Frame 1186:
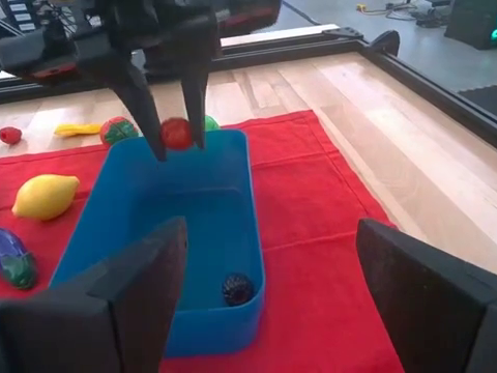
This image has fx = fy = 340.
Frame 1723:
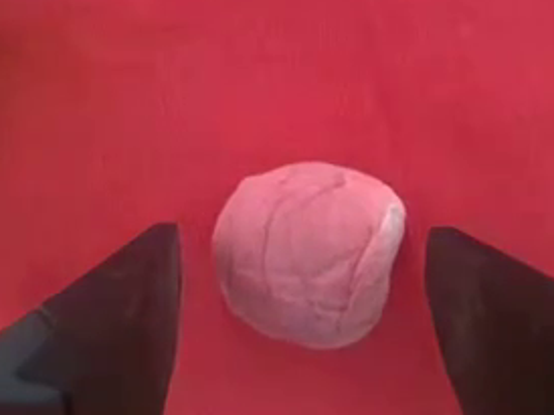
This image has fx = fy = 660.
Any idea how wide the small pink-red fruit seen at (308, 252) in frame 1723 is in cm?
3.1

